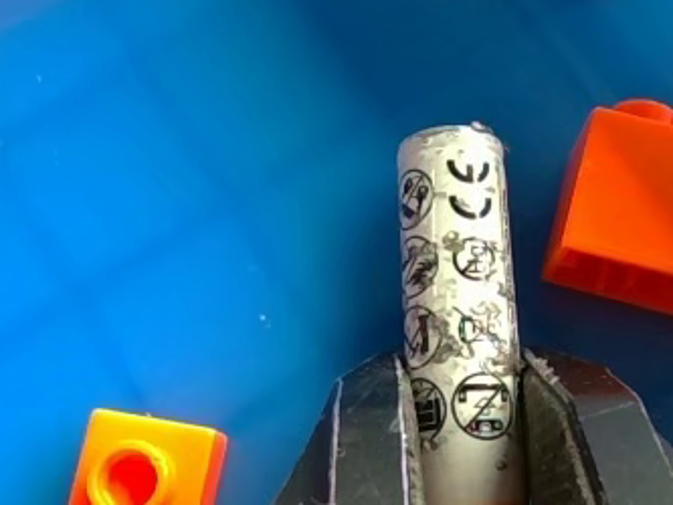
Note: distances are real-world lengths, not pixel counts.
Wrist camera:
point [21, 178] ↔ point [61, 35] distance: 0.9 in
line length point [477, 445] to point [643, 455]: 0.9 in
point [477, 445] depth: 3.5 in
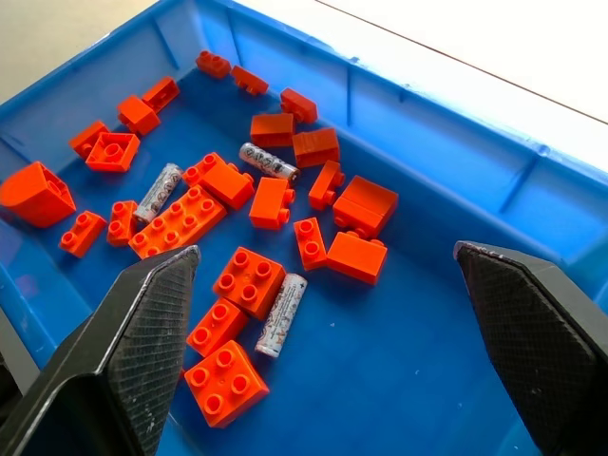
point [347, 227] ↔ point [351, 32] distance: 7.5 in
line length point [587, 250] to point [202, 423]: 8.3 in
point [502, 209] depth: 8.4 in
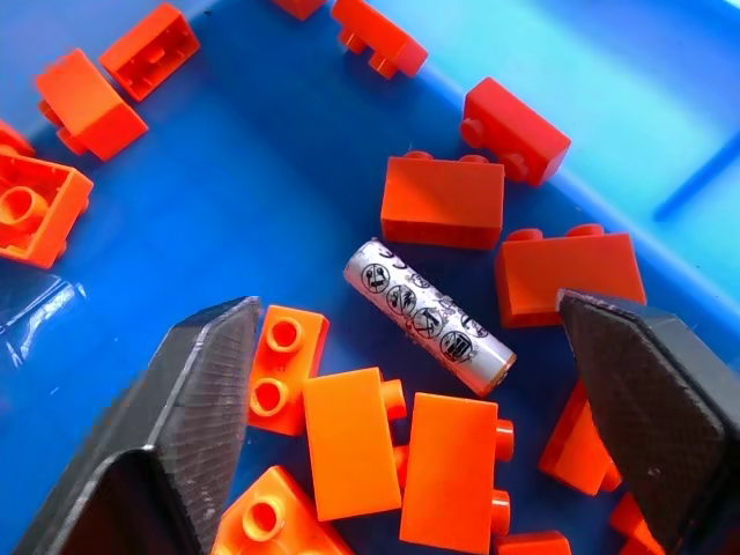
point [68, 223] ↔ point [182, 472] distance: 4.5 in
line length point [273, 363] to point [291, 241]: 1.5 in
point [68, 223] depth: 5.6 in
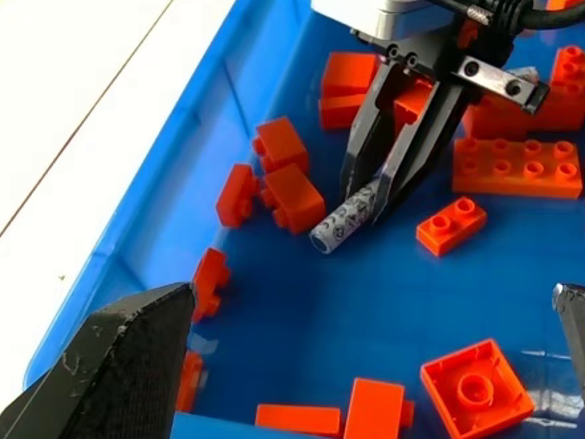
point [569, 337] ↔ point [372, 112] distance: 6.8 in
line length point [287, 328] to point [92, 77]: 9.2 in
point [287, 328] depth: 8.5 in
